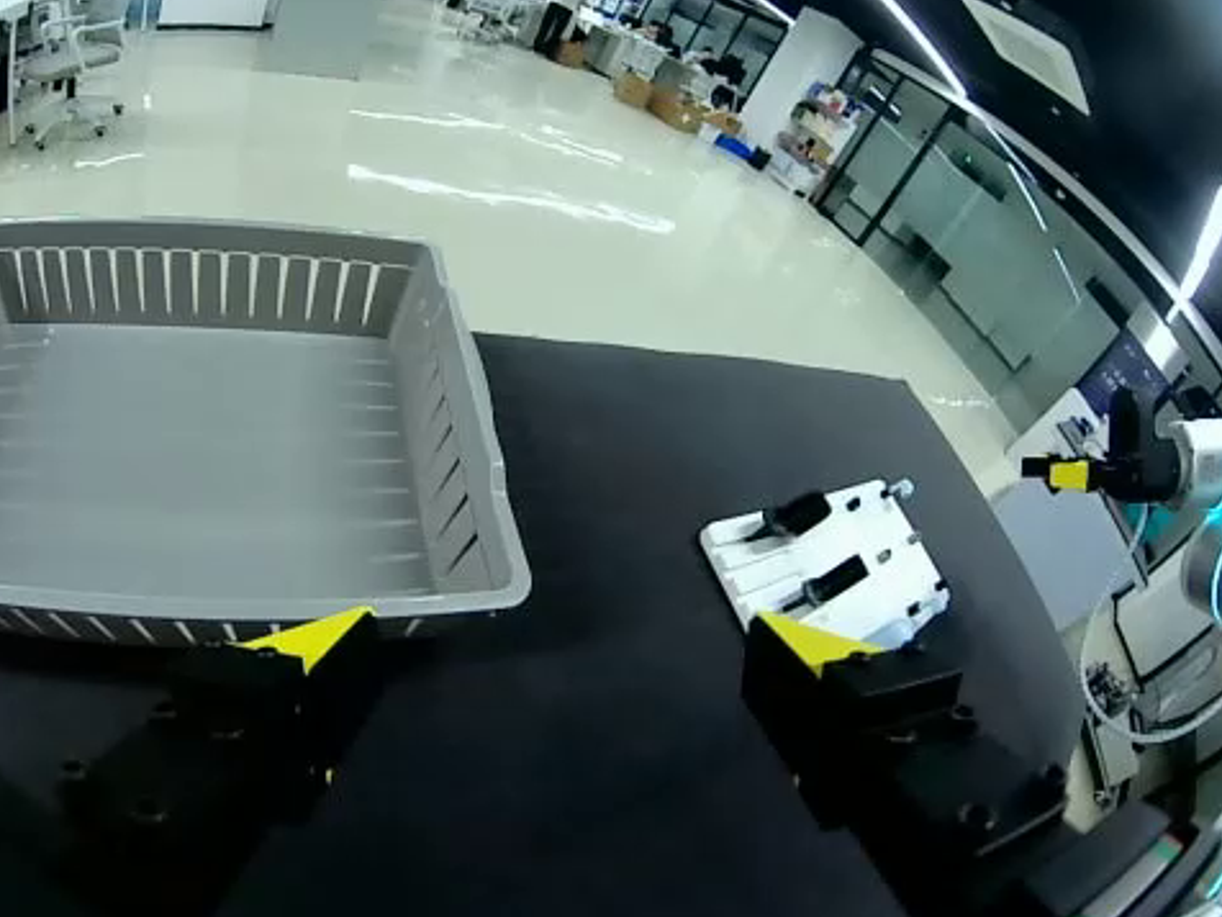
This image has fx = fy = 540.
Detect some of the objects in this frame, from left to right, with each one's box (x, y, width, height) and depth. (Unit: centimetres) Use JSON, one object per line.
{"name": "cardboard box", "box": [614, 72, 38, 36], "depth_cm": 534.4}
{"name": "cardboard box", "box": [647, 90, 59, 44], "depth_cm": 526.4}
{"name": "white plastic device", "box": [698, 480, 252, 170], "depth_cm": 41.4}

